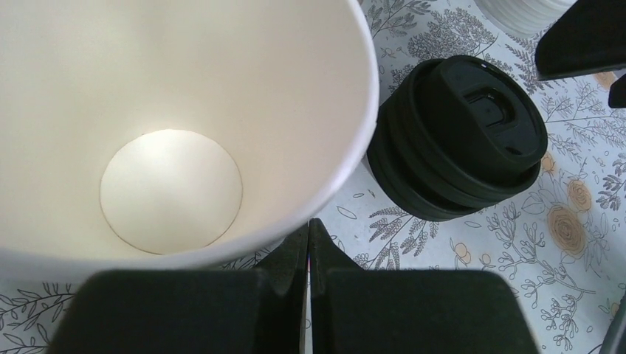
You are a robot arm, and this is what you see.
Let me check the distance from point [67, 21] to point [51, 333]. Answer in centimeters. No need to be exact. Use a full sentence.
A straight line from point [67, 21] to point [51, 333] would be 12 cm long.
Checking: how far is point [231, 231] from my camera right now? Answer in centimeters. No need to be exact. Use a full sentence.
From where the picture was taken, point [231, 231] is about 15 cm away.
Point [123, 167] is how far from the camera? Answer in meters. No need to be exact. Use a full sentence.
Point [123, 167] lies at roughly 0.15 m from the camera.
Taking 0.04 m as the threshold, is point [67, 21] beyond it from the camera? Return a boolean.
True
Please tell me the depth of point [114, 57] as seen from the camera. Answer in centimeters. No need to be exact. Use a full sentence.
The distance from the camera to point [114, 57] is 12 cm.
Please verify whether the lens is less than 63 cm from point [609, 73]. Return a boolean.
True
